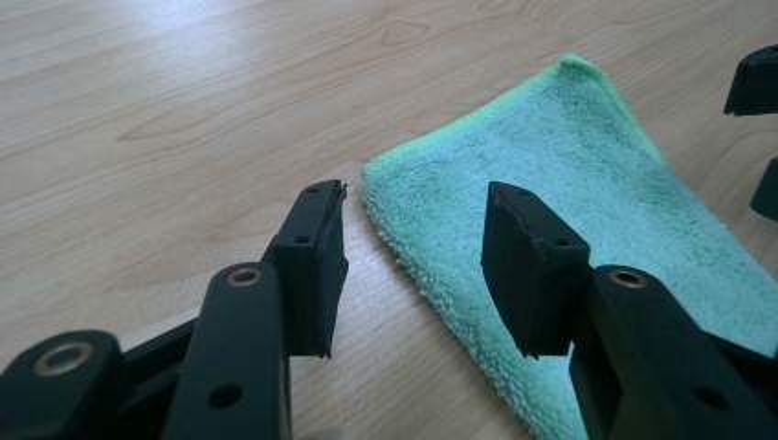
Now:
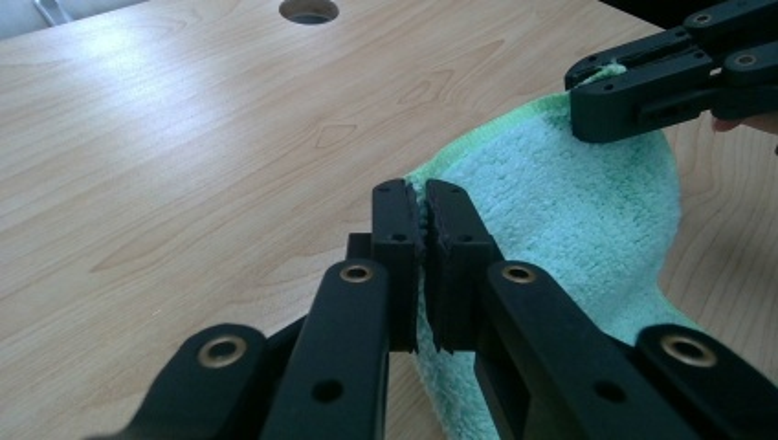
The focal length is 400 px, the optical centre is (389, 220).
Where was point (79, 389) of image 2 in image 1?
[103, 268]
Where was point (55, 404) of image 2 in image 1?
[76, 279]
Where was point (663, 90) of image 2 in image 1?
moved
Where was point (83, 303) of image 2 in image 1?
[108, 173]
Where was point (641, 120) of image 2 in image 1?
moved
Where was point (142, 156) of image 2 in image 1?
[181, 18]
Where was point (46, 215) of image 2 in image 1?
[67, 67]
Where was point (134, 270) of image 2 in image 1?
[168, 146]
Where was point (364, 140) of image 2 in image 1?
[437, 43]
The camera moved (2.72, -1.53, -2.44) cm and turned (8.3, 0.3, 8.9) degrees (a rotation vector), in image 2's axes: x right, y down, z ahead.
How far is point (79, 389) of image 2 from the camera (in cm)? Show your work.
Match in image 1: (103, 268)
Lens distortion: small
With the camera's turn undone = (103, 268) rotated by (-8.3, -0.3, -8.9) degrees = (105, 375)
Shift in x = 105 − 79 = 26 px
Pixels from centre = 105 − 389 = -284 px
Depth = (focal length × move right − pixels from centre × move ahead) / shift = (400 × 2.72 − (-284) × (-2.44)) / 26 = (1088 − 692.96) / 26 = 395.04 / 26 = 15.2 cm
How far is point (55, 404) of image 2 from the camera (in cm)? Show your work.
Match in image 1: (76, 279)
Lens distortion: small
With the camera's turn undone = (76, 279) rotated by (-8.3, -0.3, -8.9) degrees = (77, 391)
Shift in x = 77 − 55 = 22 px
Pixels from centre = 77 − 389 = -312 px
Depth = (focal length × move right − pixels from centre × move ahead) / shift = (400 × 2.72 − (-312) × (-2.44)) / 22 = (1088 − 761.28) / 22 = 326.72 / 22 = 14.9 cm
